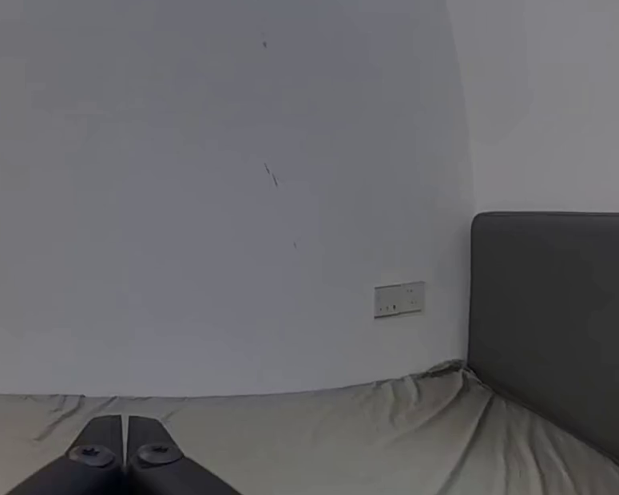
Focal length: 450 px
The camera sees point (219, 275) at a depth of 1287mm.
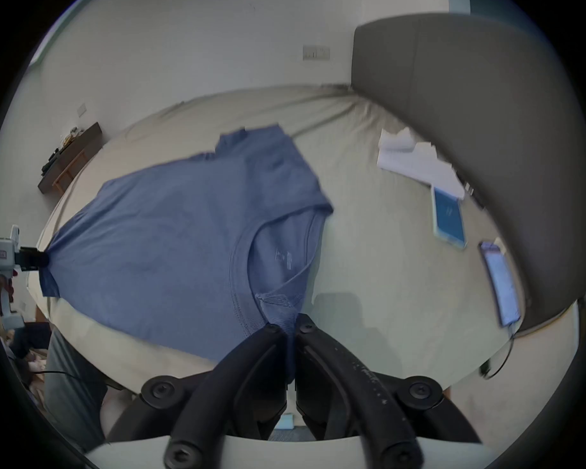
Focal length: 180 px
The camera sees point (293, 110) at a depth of 525mm.
